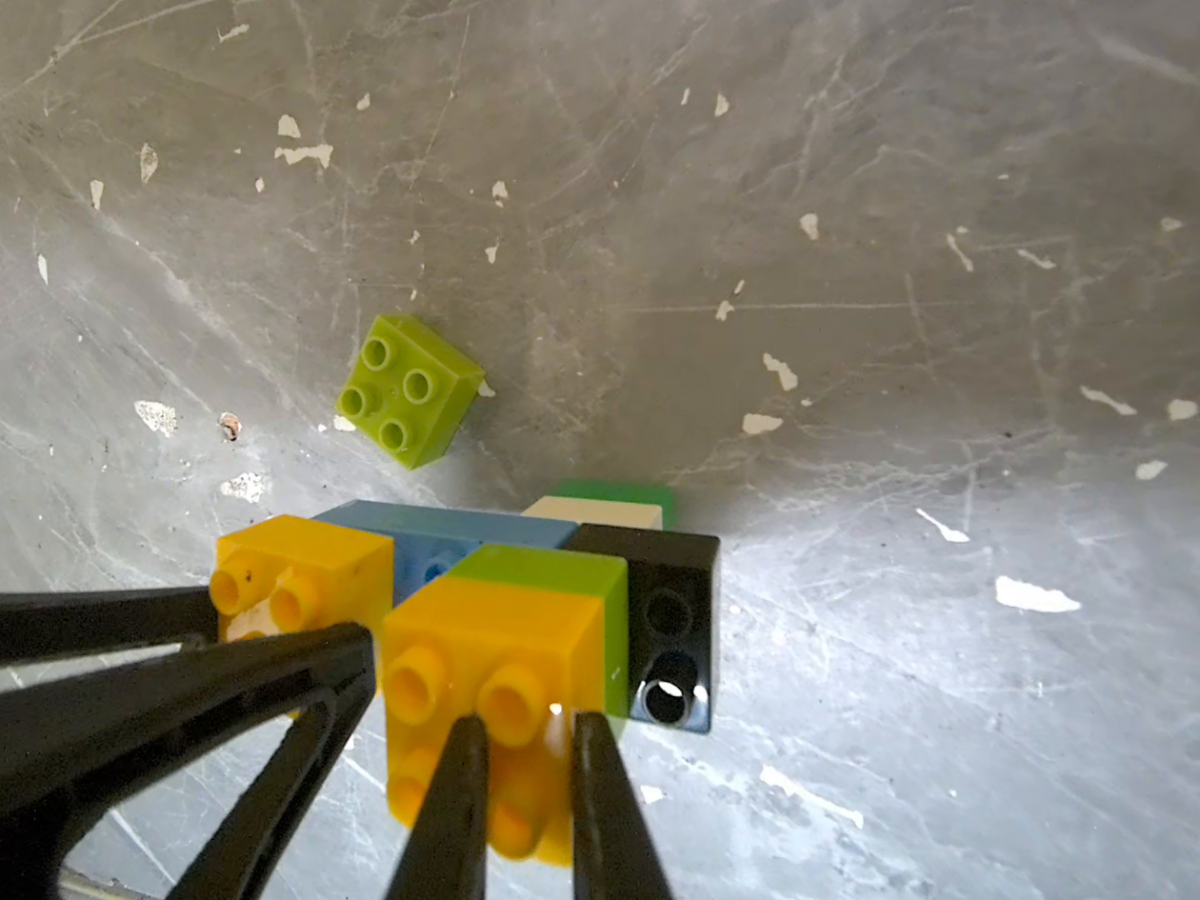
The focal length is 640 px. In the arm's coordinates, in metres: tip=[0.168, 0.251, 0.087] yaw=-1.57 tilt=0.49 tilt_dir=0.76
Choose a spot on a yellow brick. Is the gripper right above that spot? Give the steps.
Yellow brick: at (298, 573)
Going straight down, the gripper lands at: (525, 747)
Error right in the picture ≈ -0.052 m
Error up in the picture ≈ 0.012 m
Picture right, in the arm's axes = (cos(yaw), sin(yaw)) = (cos(-1.57), sin(-1.57)) = (0.001, -1.000)
Picture up, in the arm's axes = (-sin(yaw), cos(yaw)) = (1.000, 0.001)
Move = error right * picture right + error up * picture up = -0.052 * (0.001, -1.000) + 0.012 * (1.000, 0.001) = (0.012, 0.052) m
Goal = tip + move = (0.168, 0.251) + (0.012, 0.052) = (0.180, 0.303) m
Length of the move = sqrt(0.012^2 + 0.052^2) = 0.053 m
Lined up (within 0.02 m)? 0.053 >= 0.02, so no
